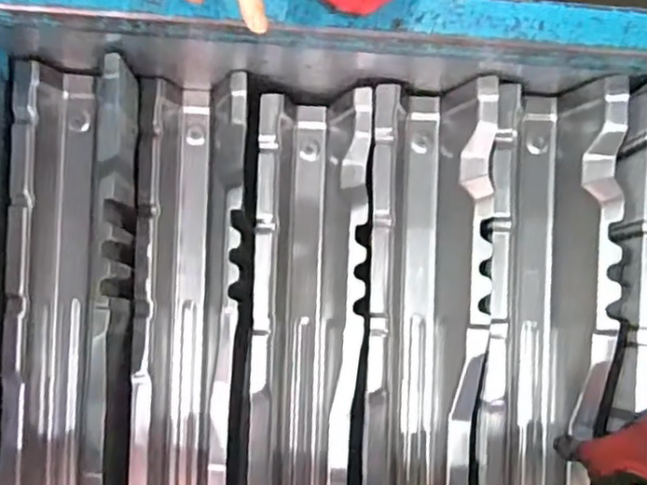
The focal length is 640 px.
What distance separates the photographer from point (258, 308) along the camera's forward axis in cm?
73.3

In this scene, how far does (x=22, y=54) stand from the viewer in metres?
0.74

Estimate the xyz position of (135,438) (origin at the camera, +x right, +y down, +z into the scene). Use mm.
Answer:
(-219, 233, 736)

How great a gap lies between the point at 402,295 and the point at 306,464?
23.2 centimetres

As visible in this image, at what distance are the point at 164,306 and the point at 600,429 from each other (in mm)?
523

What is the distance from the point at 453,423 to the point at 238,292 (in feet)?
0.93

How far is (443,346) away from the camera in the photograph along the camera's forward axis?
2.378 ft

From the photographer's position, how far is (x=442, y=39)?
22.23 inches

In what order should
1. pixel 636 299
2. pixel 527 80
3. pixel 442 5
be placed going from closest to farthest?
pixel 442 5 < pixel 636 299 < pixel 527 80

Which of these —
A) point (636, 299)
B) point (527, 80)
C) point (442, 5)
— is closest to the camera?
point (442, 5)

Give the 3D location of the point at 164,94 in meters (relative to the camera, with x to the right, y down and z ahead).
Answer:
(-0.184, -0.167, 0.787)

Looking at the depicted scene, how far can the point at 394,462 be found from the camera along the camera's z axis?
27.66 inches

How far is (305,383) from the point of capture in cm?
75.0

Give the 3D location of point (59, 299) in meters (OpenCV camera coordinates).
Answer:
(-0.301, 0.070, 0.743)

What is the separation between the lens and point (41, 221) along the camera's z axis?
74.0 centimetres

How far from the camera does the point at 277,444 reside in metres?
0.74

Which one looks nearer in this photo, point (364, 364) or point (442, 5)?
point (442, 5)

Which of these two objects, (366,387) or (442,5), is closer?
(442,5)

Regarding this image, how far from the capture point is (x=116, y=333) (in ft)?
2.35

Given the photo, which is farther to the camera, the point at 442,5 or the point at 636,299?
the point at 636,299

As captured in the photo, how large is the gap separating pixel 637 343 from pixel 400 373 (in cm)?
25.4

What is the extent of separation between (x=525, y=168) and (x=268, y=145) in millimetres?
298

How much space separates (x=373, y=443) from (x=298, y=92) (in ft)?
1.36
